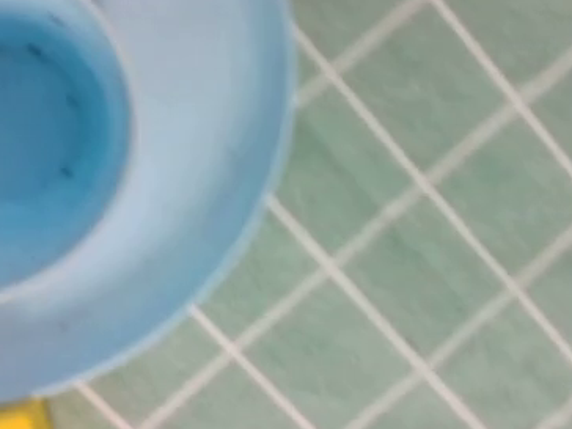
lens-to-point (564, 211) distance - 0.333 m.
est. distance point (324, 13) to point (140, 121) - 0.071 m.
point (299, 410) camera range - 0.323 m.
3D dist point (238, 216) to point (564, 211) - 0.118 m.
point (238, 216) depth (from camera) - 0.305 m.
